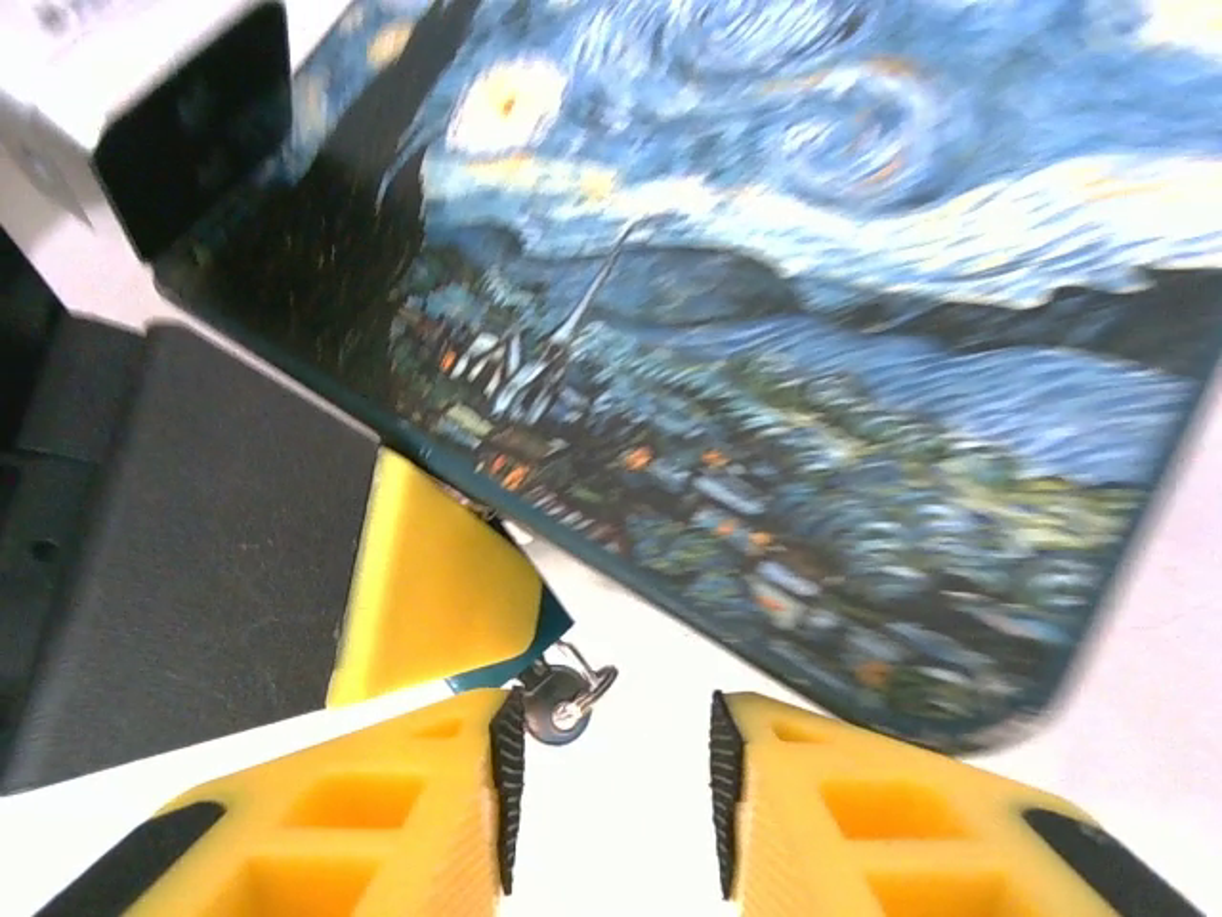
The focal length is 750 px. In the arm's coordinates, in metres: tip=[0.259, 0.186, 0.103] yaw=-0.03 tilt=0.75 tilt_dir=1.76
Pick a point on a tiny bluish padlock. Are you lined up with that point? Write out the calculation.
Tiny bluish padlock: at (541, 635)
Spot straight below the gripper: (694, 695)
Gap right in the image ≈ -0.019 m
Gap up in the image ≈ 0.012 m
Image right, in the arm's axes = (cos(yaw), sin(yaw)) = (cos(-0.03), sin(-0.03)) = (1.000, -0.030)
Image up, in the arm's axes = (-sin(yaw), cos(yaw)) = (0.030, 1.000)
Move = gap right × image right + gap up × image up = -0.019 × (1.000, -0.030) + 0.012 × (0.030, 1.000) = (-0.019, 0.013) m
Target = tip + move = (0.259, 0.186) + (-0.019, 0.013) = (0.240, 0.199) m
Distance to move = √((-0.019)² + 0.013²) = 0.023 m
Lined up (within 0.02 m)? 0.023 ≥ 0.02, so no
